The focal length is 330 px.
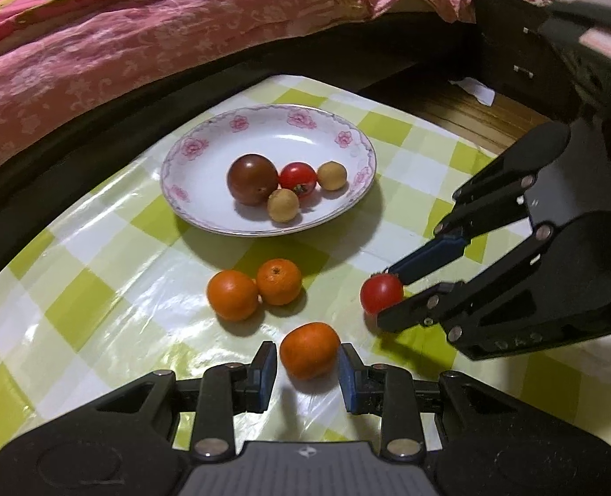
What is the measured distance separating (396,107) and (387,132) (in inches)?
28.36

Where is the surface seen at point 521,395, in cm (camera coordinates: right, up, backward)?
(14.5, -9.6, -16.7)

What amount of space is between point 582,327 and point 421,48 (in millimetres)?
997

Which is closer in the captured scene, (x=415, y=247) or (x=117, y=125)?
(x=415, y=247)

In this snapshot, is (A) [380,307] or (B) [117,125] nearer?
(A) [380,307]

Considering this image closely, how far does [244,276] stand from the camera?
0.204 m

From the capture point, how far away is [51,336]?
185 millimetres

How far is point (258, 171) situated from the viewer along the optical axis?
24.1cm

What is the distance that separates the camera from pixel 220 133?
310 millimetres

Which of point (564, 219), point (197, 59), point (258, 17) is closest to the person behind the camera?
point (564, 219)

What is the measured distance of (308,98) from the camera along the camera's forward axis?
0.392 meters

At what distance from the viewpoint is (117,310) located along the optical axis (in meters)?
0.206

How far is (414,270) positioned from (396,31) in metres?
0.730

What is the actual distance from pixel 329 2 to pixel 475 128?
2.323 feet

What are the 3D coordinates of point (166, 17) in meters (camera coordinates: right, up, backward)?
(-0.153, 0.262, -0.275)

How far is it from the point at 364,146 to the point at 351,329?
16.2 cm

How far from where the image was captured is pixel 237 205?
0.265 metres

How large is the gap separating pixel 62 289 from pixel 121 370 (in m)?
0.099

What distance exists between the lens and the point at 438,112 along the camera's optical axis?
966 mm

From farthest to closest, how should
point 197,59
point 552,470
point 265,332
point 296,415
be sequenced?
point 197,59 > point 265,332 > point 296,415 > point 552,470

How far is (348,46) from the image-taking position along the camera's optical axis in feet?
1.757

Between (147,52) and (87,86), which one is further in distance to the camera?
(147,52)

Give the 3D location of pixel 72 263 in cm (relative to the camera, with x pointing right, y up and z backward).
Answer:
(-20.0, -0.9, -22.9)
